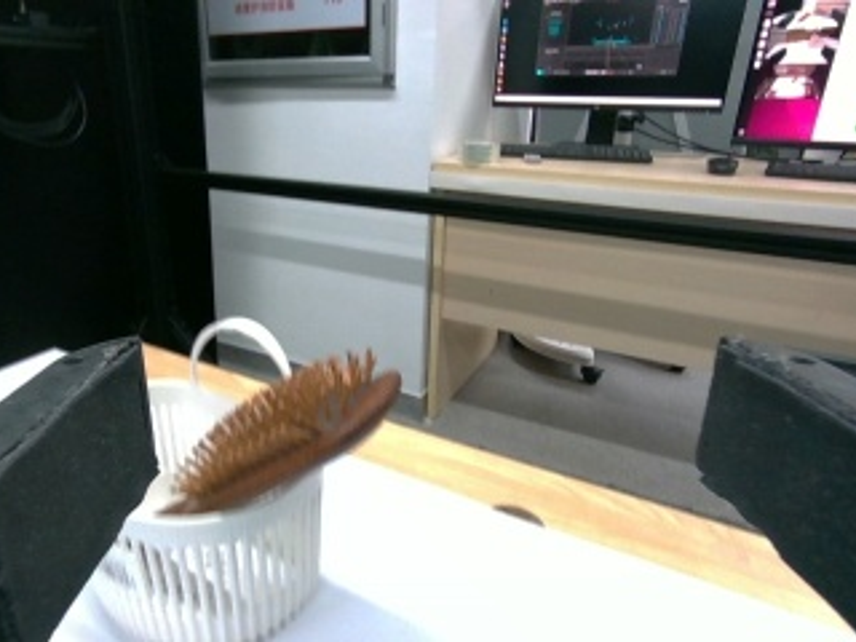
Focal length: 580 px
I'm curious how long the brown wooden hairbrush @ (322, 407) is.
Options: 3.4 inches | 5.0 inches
5.0 inches
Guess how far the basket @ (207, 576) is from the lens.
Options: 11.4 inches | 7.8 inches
11.4 inches
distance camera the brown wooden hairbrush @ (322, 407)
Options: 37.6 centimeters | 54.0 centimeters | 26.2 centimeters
26.2 centimeters
